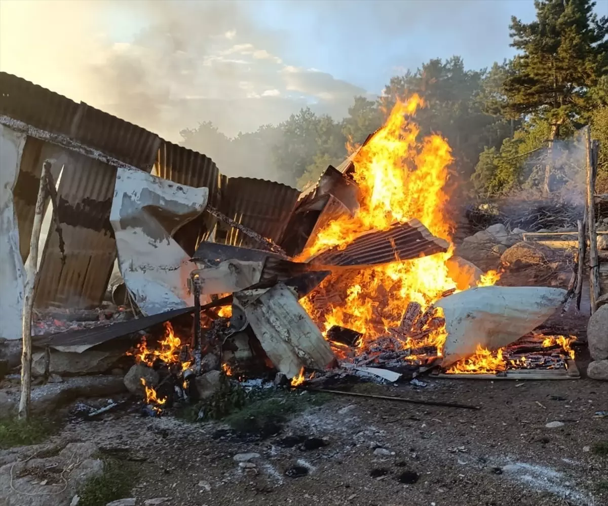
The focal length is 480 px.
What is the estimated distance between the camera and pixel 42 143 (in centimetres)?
781

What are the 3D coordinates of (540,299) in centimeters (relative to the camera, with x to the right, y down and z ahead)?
(340, 67, 691)

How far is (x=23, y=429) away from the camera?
4.88 metres

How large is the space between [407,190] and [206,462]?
285 inches

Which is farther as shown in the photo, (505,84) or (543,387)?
(505,84)

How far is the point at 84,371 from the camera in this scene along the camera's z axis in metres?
6.59

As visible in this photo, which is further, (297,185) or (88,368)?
(297,185)

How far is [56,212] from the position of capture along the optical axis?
251 inches

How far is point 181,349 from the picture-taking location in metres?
6.95

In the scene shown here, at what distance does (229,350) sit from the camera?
6.88 meters

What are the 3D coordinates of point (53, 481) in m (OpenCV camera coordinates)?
(-1.96, 1.79, 3.76)

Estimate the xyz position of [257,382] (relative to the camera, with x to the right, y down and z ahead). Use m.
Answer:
(-0.62, 1.73, 6.42)

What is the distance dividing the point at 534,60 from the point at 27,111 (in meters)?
25.9

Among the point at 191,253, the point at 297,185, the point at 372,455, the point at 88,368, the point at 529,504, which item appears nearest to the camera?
the point at 529,504

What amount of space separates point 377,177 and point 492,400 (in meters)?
5.45

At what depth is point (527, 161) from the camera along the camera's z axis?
26.2 m

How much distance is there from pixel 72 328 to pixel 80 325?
0.24m

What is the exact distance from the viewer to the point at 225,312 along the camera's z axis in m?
7.93

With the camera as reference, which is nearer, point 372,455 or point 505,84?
point 372,455

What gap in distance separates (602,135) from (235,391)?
73.1ft

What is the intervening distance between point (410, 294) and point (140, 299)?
470cm

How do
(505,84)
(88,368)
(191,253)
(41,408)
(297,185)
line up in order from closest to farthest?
1. (41,408)
2. (88,368)
3. (191,253)
4. (505,84)
5. (297,185)

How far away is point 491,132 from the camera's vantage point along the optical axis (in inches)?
1439
